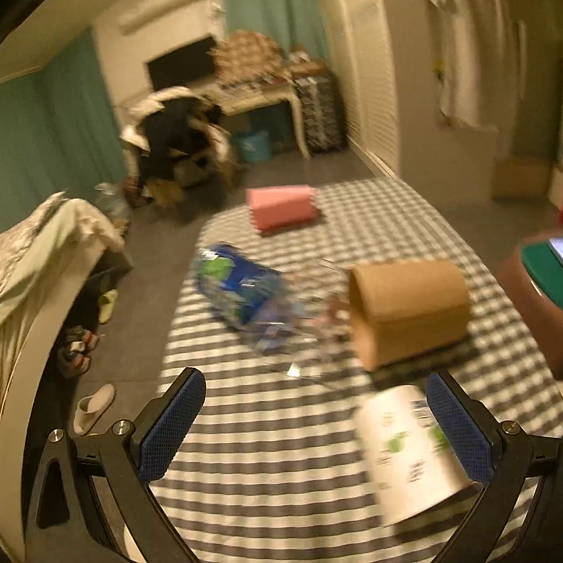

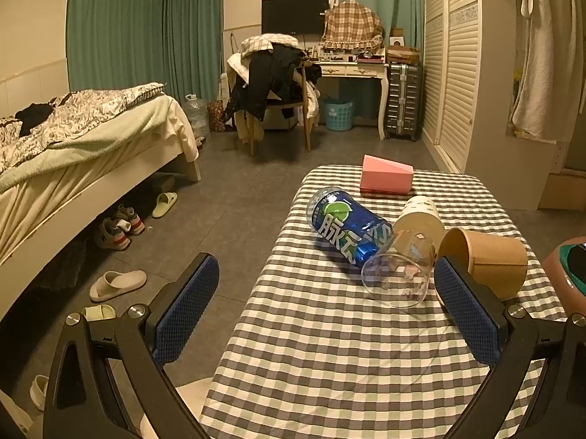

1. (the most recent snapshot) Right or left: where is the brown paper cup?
right
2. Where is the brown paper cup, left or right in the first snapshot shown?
right
